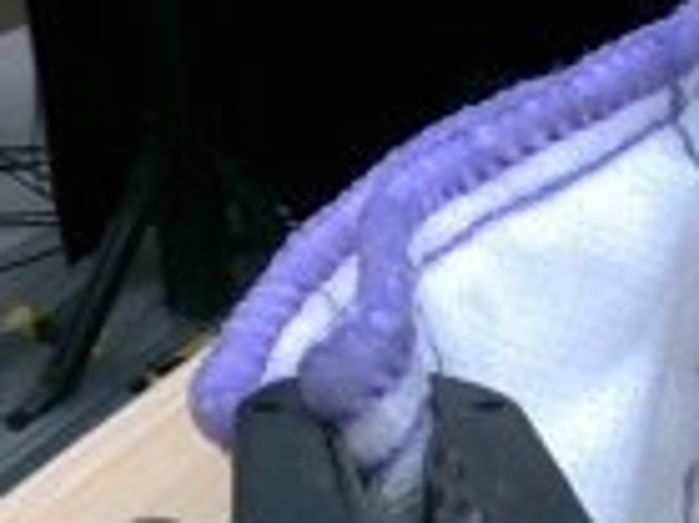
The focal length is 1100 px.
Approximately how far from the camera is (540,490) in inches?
3.17

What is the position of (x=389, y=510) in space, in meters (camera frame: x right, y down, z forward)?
(0.003, 0.021, 0.092)

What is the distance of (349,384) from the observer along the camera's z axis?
9.2cm

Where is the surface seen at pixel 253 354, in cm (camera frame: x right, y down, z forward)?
(-0.9, 0.9, 10.4)

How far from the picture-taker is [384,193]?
0.380 feet

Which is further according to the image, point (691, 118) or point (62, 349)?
point (62, 349)

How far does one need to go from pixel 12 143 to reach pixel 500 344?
2128 millimetres

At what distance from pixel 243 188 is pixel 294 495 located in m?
1.521

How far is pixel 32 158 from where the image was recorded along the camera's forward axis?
208.3 centimetres

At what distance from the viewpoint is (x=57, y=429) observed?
1489 millimetres

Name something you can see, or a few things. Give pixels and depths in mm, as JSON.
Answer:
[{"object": "cloth", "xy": [626, 389], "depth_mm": 119}]

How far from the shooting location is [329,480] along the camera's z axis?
0.083m

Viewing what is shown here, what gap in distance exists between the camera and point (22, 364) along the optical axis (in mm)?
1621

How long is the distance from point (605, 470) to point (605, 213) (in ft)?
0.091

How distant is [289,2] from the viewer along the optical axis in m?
1.416

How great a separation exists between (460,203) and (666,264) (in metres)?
0.027

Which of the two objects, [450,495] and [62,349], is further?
[62,349]

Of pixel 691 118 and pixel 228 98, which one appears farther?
pixel 228 98
